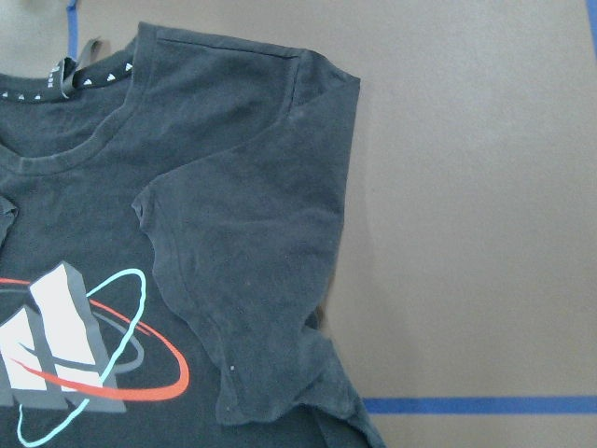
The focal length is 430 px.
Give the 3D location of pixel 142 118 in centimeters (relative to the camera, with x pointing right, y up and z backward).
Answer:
(-12.6, 8.4, -34.5)

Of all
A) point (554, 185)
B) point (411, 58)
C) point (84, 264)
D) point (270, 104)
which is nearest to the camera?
point (554, 185)

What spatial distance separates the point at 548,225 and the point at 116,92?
336mm

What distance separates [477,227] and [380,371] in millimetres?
108

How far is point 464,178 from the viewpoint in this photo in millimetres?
274

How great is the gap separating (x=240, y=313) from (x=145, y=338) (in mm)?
83

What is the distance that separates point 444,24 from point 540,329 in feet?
0.676

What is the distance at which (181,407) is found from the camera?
29.9 centimetres

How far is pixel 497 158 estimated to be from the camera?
0.889 feet

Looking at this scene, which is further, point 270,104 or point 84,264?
point 84,264

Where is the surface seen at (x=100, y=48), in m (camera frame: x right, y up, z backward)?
(-0.173, 0.151, -0.374)

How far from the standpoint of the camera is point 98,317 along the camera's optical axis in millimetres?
329

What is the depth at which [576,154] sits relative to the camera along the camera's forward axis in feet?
0.849

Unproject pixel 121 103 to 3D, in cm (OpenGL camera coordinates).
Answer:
(-14.7, 9.9, -35.6)

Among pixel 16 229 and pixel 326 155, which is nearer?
pixel 326 155

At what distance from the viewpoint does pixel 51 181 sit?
0.360 meters

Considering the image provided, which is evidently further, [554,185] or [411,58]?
[411,58]

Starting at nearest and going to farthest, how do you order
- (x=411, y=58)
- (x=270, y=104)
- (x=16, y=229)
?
(x=411, y=58) < (x=270, y=104) < (x=16, y=229)

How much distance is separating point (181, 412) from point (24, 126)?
0.281 m

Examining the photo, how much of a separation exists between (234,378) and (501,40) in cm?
28.1

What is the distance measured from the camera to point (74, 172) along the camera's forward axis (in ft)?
1.165

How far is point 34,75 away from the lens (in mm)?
389

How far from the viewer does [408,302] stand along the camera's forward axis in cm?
27.1
